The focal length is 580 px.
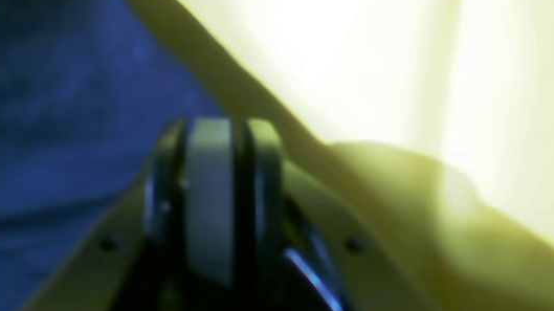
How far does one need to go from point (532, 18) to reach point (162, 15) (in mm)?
93

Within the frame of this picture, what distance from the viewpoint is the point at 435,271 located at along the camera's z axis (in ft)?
0.451

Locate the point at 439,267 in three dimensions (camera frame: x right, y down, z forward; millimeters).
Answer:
(38, 26, 137)

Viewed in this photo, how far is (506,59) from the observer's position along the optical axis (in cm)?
13.6

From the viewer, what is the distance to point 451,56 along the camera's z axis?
140mm

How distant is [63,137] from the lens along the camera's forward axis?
160 millimetres

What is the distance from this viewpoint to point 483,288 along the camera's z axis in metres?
0.133

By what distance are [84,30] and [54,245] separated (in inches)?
2.45

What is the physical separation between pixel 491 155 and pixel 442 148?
11 millimetres

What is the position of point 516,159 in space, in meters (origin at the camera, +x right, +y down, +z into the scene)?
(0.053, 0.001, 0.134)

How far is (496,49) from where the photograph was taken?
13.7 cm

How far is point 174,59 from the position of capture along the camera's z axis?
0.158m

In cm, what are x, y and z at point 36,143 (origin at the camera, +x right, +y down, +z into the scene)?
(-7.0, -0.3, 16.2)

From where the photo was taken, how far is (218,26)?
164 millimetres

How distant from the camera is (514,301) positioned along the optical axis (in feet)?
0.429

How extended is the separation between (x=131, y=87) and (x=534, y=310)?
0.371 feet

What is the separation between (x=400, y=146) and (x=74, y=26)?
97 millimetres
